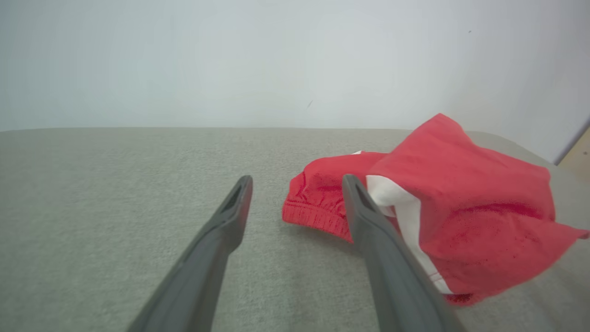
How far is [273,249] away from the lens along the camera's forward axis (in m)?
0.184

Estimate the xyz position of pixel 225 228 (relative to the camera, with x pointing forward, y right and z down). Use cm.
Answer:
(7.9, -2.5, 1.8)

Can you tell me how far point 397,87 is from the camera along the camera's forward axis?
568mm

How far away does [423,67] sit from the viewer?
554 millimetres

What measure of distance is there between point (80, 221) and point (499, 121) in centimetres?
104.6

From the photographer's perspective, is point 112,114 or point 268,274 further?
point 112,114

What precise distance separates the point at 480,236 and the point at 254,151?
25.4 centimetres

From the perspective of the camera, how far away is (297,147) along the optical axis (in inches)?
13.10

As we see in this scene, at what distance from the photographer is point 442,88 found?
1.968 ft

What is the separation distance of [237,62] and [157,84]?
166 millimetres

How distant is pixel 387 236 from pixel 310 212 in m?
0.107

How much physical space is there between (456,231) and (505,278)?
40mm

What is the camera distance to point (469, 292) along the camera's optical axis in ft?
0.473

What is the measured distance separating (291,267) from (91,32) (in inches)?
20.53

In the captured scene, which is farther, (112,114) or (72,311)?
(112,114)

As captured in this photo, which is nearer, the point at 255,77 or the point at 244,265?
the point at 244,265

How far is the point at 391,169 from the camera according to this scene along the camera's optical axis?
17.0cm

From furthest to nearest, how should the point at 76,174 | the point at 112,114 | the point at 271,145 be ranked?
the point at 112,114, the point at 271,145, the point at 76,174

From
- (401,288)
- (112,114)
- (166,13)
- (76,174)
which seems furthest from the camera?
(112,114)

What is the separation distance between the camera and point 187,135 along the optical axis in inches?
13.11

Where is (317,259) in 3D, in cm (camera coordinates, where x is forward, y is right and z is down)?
(18.2, 1.7, 6.8)

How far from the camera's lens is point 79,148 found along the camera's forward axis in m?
0.268

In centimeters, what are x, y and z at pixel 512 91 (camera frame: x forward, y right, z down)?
(66.4, 67.8, -26.6)
